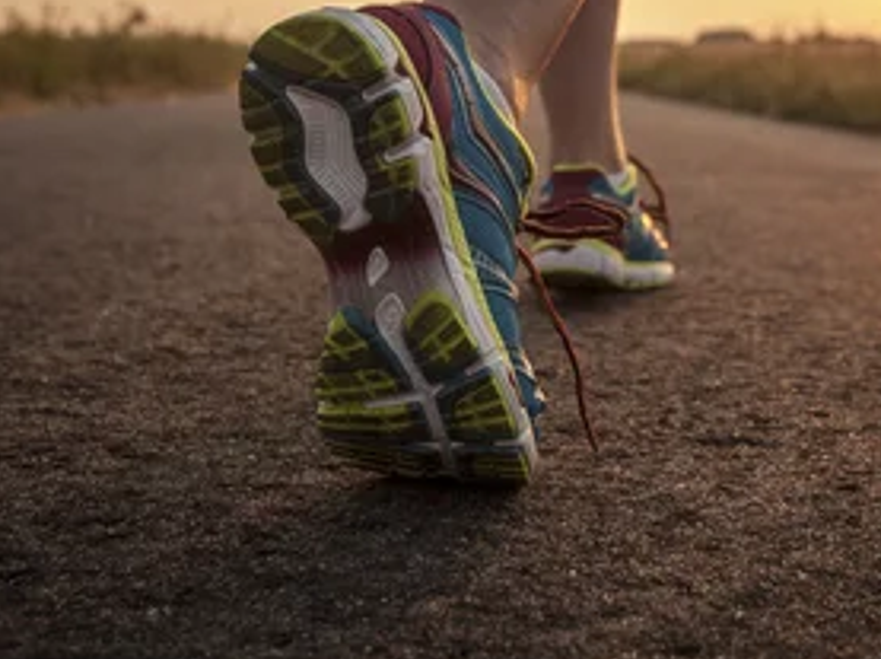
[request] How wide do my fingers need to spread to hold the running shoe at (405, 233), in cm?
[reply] Probably around 10.5 centimetres.
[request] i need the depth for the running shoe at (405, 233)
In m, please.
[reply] Maybe 0.975 metres.
